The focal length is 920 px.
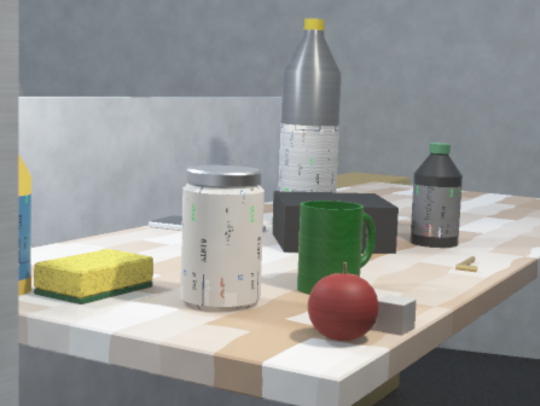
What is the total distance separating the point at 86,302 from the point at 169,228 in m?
0.435

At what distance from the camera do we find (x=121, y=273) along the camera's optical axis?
0.936 metres

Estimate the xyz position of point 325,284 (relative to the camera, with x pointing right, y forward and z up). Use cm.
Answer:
(4.8, 78.5, -7.0)

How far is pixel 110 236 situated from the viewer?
4.151 feet

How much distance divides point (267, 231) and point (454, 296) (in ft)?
1.400

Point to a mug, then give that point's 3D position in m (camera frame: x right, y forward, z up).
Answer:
(331, 241), at (0.064, 0.947, -0.039)

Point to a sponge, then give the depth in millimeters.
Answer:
(93,276), 905 millimeters

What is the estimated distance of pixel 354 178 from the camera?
2677mm

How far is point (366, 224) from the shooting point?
1014 millimetres

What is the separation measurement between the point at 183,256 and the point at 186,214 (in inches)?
1.69

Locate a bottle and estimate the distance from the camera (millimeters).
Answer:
(436, 199), 1247 millimeters

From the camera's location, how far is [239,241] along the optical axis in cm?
87.5

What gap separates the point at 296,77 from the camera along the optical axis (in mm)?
1341

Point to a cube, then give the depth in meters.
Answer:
(395, 314), 0.819 meters

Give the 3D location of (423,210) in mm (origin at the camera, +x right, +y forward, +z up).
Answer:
(212, 1257, -11)

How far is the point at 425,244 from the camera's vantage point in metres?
1.260

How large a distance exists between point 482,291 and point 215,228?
0.325 m

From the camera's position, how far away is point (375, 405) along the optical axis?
8.839 feet
